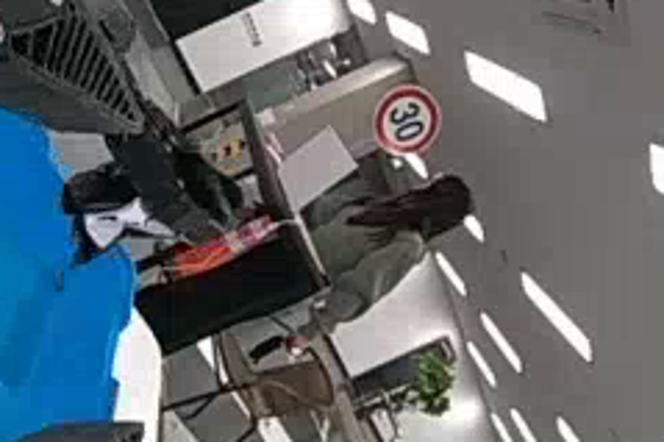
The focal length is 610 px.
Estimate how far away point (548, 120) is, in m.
3.959
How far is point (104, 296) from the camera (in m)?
0.604
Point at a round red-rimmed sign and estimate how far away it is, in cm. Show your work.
Pixel: (409, 118)
Opposite edges: (376, 120), (440, 120)
Apparent span = 440 - 376 = 64 px
Physical span ≈ 41.6 cm
Depth = focal length · physical span / apparent span = 610 · 41.6 / 64 = 396.5 cm
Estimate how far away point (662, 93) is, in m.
2.804
